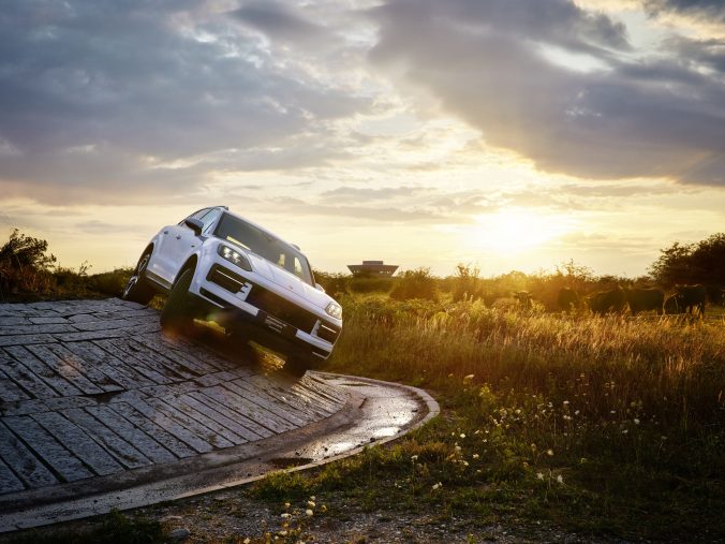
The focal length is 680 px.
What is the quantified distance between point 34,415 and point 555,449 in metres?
6.00

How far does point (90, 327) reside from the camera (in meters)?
10.3

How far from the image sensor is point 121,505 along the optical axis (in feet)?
19.5

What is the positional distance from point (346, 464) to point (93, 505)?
2.53 m

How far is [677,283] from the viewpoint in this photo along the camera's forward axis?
40960 mm

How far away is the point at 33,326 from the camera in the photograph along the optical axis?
994 centimetres

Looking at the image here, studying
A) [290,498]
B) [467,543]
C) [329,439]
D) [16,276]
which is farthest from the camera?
[16,276]

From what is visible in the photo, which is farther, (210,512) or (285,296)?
(285,296)

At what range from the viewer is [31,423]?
7.27m

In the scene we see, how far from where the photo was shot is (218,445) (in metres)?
7.97

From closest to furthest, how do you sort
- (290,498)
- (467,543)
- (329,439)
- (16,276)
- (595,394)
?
1. (467,543)
2. (290,498)
3. (329,439)
4. (595,394)
5. (16,276)

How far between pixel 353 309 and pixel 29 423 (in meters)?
13.0

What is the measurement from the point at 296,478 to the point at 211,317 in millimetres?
3686

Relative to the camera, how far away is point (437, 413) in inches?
423

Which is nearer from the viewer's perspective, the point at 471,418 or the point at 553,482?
the point at 553,482

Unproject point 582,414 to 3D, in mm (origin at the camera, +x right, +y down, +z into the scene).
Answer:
(3323, 2152, 10150)

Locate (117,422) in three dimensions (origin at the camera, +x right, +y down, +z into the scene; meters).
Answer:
(-2.77, 1.70, 7.75)

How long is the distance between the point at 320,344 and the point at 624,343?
6.64 m

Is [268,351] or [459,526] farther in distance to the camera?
[268,351]

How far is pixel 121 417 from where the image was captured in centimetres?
787

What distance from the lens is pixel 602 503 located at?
20.8 feet

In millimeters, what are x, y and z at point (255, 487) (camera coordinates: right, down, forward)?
(-1016, 2055, 6491)

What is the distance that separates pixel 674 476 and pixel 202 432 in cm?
532
